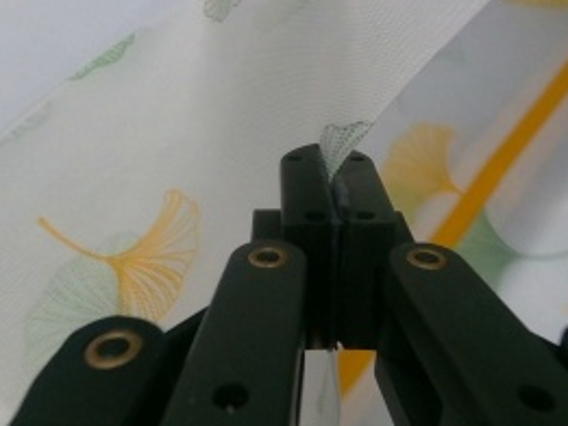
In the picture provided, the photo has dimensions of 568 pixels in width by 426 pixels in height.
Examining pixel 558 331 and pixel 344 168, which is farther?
pixel 558 331

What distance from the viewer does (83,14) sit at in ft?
0.95

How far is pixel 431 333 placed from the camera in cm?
6.2

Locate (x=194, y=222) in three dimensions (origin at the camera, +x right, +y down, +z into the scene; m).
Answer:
(-0.041, 0.004, 0.218)

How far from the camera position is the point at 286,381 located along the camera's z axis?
0.06 m

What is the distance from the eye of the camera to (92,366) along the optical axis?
0.06 metres

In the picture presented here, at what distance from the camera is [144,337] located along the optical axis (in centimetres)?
6.5

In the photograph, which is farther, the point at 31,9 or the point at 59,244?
the point at 31,9

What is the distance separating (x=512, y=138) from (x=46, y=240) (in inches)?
8.73

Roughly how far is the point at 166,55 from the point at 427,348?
0.806 ft

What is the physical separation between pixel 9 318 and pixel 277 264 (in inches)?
6.93

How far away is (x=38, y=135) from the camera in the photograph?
251 mm

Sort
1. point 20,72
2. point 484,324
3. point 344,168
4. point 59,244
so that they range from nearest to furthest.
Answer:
point 484,324, point 344,168, point 59,244, point 20,72

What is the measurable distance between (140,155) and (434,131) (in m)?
0.14

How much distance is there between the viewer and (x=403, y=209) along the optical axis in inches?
8.10

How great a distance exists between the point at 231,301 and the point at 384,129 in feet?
0.57

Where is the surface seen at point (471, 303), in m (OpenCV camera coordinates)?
(0.027, 0.013, 0.068)

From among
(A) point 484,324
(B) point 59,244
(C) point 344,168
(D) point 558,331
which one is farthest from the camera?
(B) point 59,244

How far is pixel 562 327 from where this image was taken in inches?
7.04

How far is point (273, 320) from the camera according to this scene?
0.07 m

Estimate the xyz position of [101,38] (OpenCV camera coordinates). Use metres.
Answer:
(-0.109, -0.105, 0.279)

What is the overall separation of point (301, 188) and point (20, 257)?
0.17 metres

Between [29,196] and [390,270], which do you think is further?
[29,196]
